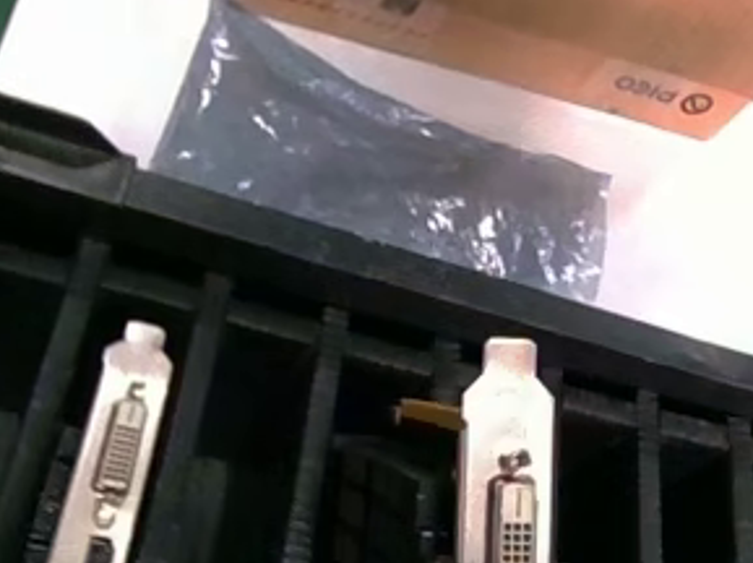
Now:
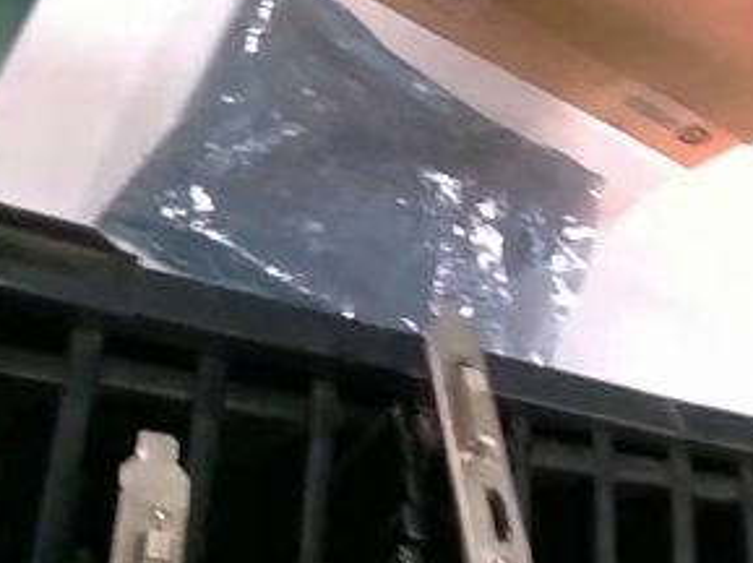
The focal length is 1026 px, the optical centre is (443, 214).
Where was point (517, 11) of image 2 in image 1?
[476, 13]
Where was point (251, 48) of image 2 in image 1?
[206, 102]
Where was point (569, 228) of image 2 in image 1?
[577, 233]
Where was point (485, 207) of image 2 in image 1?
[483, 225]
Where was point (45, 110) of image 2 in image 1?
hidden
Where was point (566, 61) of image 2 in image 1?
[542, 54]
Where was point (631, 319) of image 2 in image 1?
[668, 306]
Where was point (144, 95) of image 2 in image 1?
hidden
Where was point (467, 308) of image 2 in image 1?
hidden
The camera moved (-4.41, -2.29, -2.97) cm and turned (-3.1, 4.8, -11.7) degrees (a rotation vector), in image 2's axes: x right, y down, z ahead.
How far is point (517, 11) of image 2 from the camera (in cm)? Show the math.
Match in image 1: (476, 13)
Lens distortion: small
Without the rotation = (476, 13) rotated by (3.1, -4.8, 11.7) degrees = (437, -43)
Disparity in x = 437 - 517 = -80 px
Pixels from centre = 437 - 443 = -6 px
Depth = (focal length * move right - pixels from centre * move ahead) / disparity = (1026 * (-4.41) - (-6) * (-2.97)) / (-80) = (-4524.66 - 17.82) / (-80) = -4542.48 / (-80) = 56.8 cm
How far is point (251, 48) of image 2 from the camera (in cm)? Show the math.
Match in image 1: (206, 102)
Lens distortion: small
Without the rotation = (206, 102) rotated by (3.1, -4.8, 11.7) degrees = (146, -14)
Disparity in x = 146 - 251 = -105 px
Pixels from centre = 146 - 443 = -297 px
Depth = (focal length * move right - pixels from centre * move ahead) / disparity = (1026 * (-4.41) - (-297) * (-2.97)) / (-105) = (-4524.66 - 882.09) / (-105) = -5406.75 / (-105) = 51.5 cm
